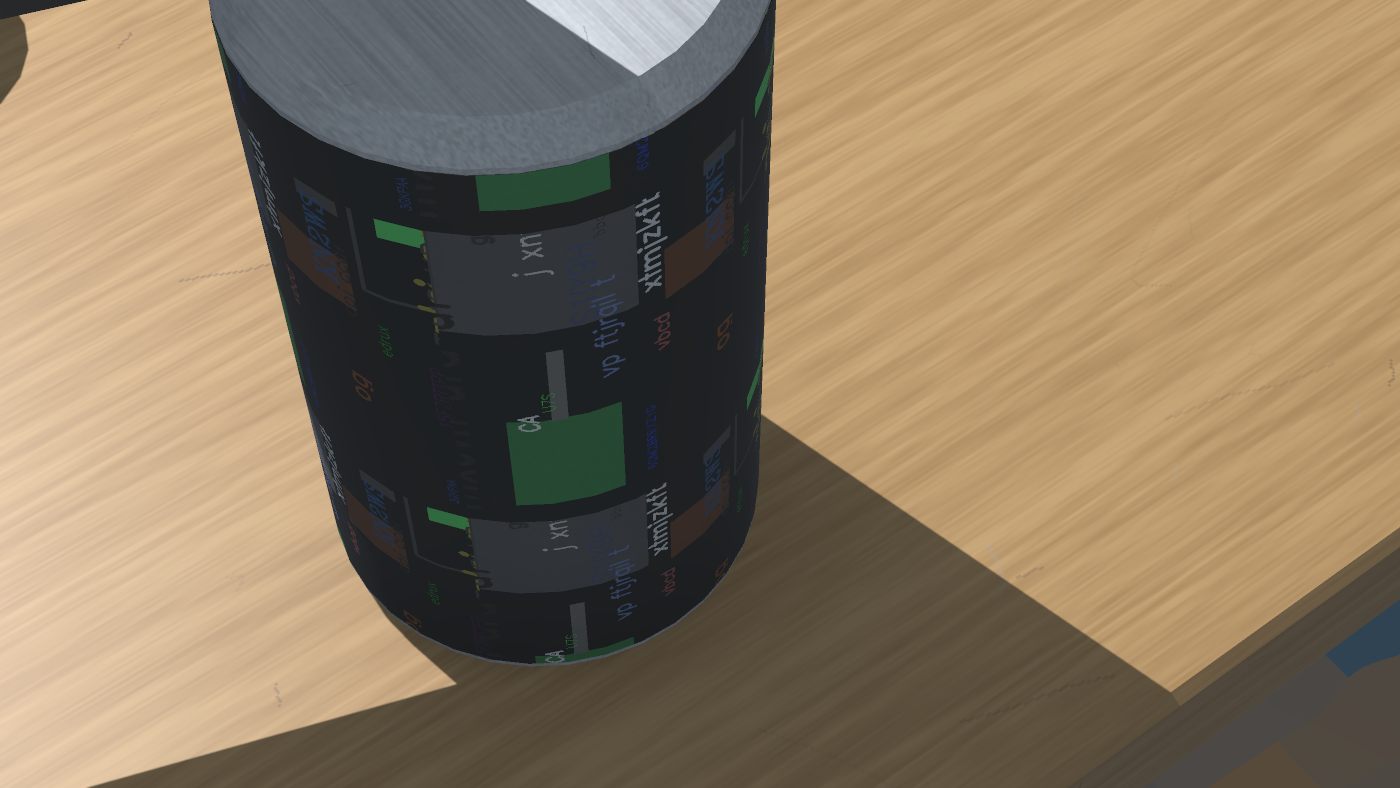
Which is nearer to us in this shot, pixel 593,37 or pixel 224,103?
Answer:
Pixel 593,37.
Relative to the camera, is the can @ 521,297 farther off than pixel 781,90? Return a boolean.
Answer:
False
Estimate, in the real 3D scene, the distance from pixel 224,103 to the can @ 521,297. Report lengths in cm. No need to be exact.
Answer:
16 centimeters.
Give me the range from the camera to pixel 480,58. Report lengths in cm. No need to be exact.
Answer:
26 centimeters.
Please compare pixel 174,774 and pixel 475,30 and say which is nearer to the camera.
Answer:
Pixel 475,30.
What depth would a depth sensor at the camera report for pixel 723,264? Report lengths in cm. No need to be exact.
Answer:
29 centimeters.
